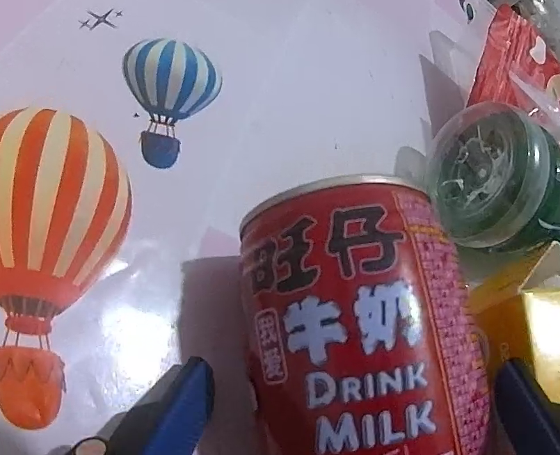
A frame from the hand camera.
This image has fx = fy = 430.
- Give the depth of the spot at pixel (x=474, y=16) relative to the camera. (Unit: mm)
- Approximately 371 millimetres.
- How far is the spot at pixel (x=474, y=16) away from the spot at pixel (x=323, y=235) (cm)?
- Straight line: 40.1 centimetres.
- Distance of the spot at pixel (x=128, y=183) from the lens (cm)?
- Its depth is about 13.2 centimetres.
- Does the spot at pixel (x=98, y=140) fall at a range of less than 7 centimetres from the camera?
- No
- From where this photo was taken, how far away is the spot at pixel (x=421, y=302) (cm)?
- Maybe 8.7 centimetres.
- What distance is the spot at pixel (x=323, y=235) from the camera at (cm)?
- About 9.3 centimetres.
